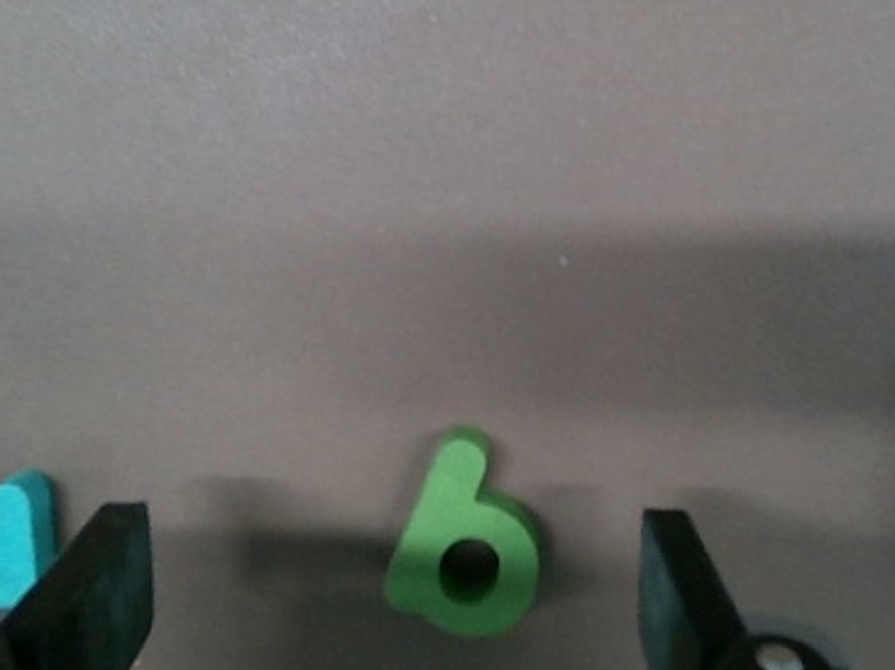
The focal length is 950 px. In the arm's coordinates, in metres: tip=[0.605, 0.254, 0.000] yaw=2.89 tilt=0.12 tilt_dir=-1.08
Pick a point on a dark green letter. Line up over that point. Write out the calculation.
Dark green letter: pixel (468, 534)
Spot straight below the gripper: (403, 541)
Offset right in the image ≈ 0.012 m
Offset up in the image ≈ 0.003 m
Image right, in the arm's axes = (cos(yaw), sin(yaw)) = (cos(2.89), sin(2.89)) = (-0.969, 0.249)
Image up, in the arm's axes = (-sin(yaw), cos(yaw)) = (-0.249, -0.969)
Move = offset right × image right + offset up × image up = 0.012 × (-0.969, 0.249) + 0.003 × (-0.249, -0.969) = (-0.012, 0.000) m
Goal = tip + move = (0.605, 0.254) + (-0.012, 0.000) = (0.593, 0.254) m
Length of the move = √((-0.012)² + 0.000²) = 0.012 m
Already lined up (within 0.02 m)? 0.012 < 0.02, so yes
